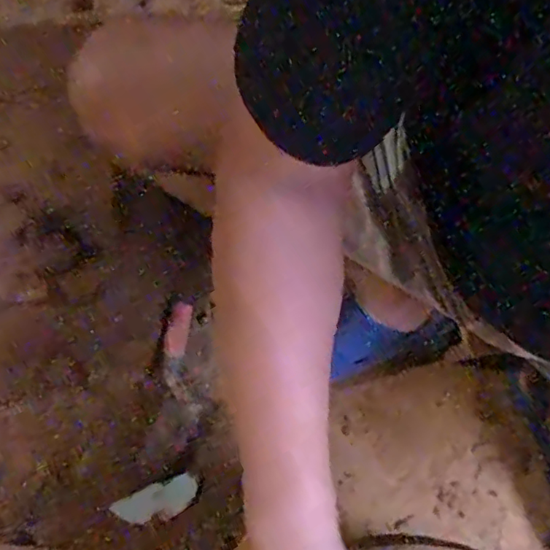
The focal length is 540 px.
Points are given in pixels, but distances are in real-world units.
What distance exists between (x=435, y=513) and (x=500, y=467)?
0.105 meters

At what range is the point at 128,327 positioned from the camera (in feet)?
2.371

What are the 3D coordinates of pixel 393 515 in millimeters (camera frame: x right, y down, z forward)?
(152, 308, 696)

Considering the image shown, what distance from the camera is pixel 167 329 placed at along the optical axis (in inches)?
28.44

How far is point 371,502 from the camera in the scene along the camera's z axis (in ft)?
2.303

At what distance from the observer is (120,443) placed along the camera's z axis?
2.345ft

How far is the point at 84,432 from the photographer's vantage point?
27.82 inches

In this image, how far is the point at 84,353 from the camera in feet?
2.323

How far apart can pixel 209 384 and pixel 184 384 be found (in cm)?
3.3

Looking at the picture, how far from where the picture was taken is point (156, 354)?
72.5cm

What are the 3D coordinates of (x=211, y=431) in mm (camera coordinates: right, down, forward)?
(-86, 210, 729)

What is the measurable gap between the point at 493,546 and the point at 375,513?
14.9 cm

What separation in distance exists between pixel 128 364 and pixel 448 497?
1.485ft

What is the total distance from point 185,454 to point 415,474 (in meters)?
0.305

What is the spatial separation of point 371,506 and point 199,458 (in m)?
0.233

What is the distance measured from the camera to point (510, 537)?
0.679 metres

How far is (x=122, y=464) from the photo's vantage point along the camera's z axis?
2.332 feet

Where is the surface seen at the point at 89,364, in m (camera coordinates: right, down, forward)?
(-0.244, 0.117, 0.713)
